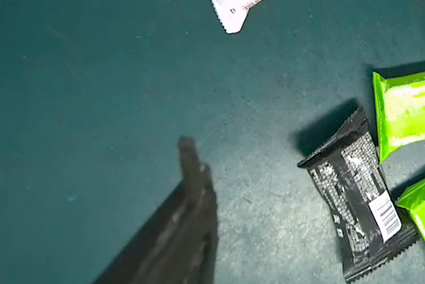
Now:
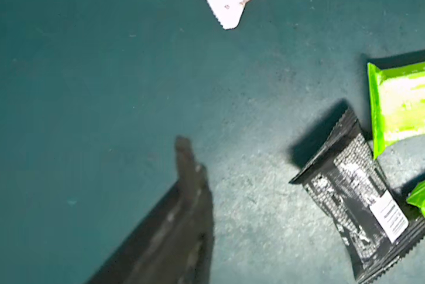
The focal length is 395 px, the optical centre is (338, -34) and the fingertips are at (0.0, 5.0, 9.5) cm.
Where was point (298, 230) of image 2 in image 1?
[291, 231]
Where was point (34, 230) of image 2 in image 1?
[33, 226]
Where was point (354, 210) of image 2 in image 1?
[354, 202]
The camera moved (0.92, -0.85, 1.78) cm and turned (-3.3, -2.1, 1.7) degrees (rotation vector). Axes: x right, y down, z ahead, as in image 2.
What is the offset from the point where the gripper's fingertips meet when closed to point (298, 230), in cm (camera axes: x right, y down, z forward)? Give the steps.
Same point in image 1: (291, 231)
Lens distortion: small
Without the rotation = (291, 231) rotated by (3.3, 2.1, -1.7) degrees = (314, 199)
Disparity in y = 199 - 230 = -31 px
Pixels from centre = 199 - (-34) = 233 px
Depth = (focal length * move down - pixels from centre * move ahead) / disparity = (395 * (-0.85) - 233 * 1.78) / (-31) = (-335.75 - 414.74) / (-31) = -750.49 / (-31) = 24.2 cm
Right of the camera ~ -2.4 cm
Down from the camera ~ 15.1 cm
From the fingertips = (right, down, depth) - fingertips = (-2.4, 15.1, 24.2) - (0.0, 5.0, 9.5) = (-2.4, 10.1, 14.7) cm
Would closing now pinch that exact spot? no
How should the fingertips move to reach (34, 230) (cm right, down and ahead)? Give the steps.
Same point in image 1: (33, 226)
Lens distortion: small
Without the rotation = (33, 226) rotated by (3.3, 2.1, -1.7) degrees = (72, 196)
Disparity in x = 72 - 34 = 38 px
Pixels from centre = 72 - 338 = -266 px
Depth = (focal length * move right - pixels from centre * move ahead) / disparity = (395 * 0.92 - (-266) * 1.78) / 38 = (363.4 - (-473.48)) / 38 = 836.88 / 38 = 22.0 cm
Right of the camera ~ -16.9 cm
Down from the camera ~ 13.8 cm
From the fingertips = (right, down, depth) - fingertips = (-16.9, 13.8, 22.0) - (0.0, 5.0, 9.5) = (-16.9, 8.8, 12.5) cm
Would closing now pinch that exact spot? no
